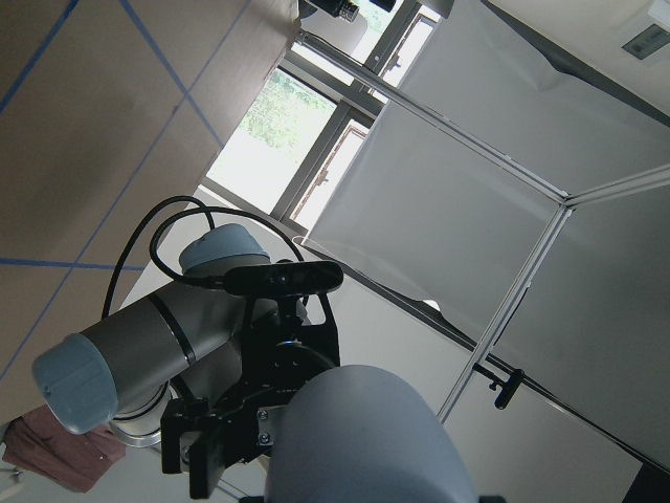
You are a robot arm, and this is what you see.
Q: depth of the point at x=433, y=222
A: Approx. 241.5 centimeters.
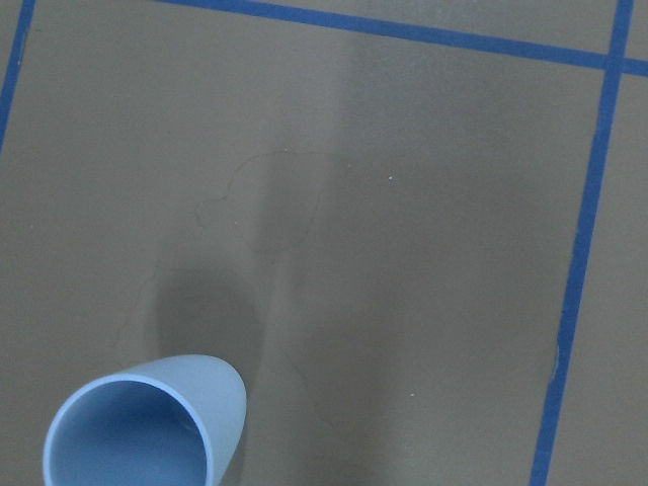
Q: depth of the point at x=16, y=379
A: Approx. 32.2 centimeters.
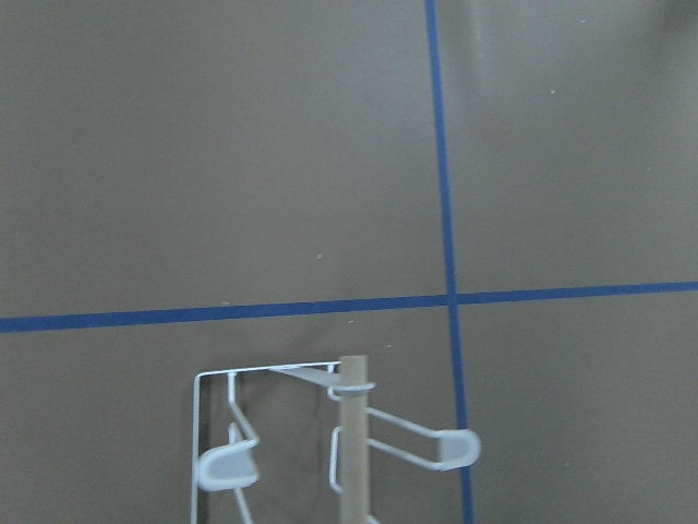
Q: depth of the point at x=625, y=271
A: Approx. 54.1 centimeters.
